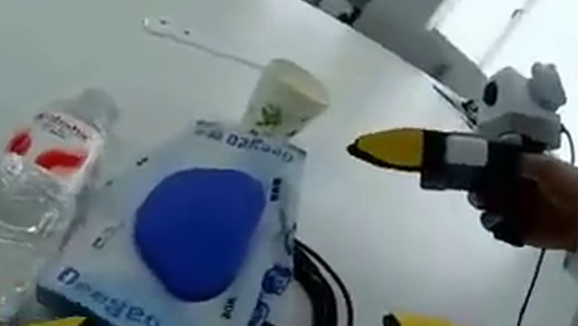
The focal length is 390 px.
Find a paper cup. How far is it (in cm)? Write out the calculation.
Location: (289, 96)
Edges: (254, 88), (313, 118)
Apparent size = √((313 - 254)² + (118 - 88)²) = 66 px
Physical size ≈ 6.3 cm
Depth = focal length × physical size / apparent size = 390 × 6.3 / 66 = 37.2 cm
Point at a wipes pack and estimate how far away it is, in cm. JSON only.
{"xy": [176, 257], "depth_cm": 21.4}
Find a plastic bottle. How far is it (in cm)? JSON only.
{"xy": [17, 215], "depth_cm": 15.5}
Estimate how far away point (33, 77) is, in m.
0.30
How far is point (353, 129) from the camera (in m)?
0.58
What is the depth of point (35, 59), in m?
0.31
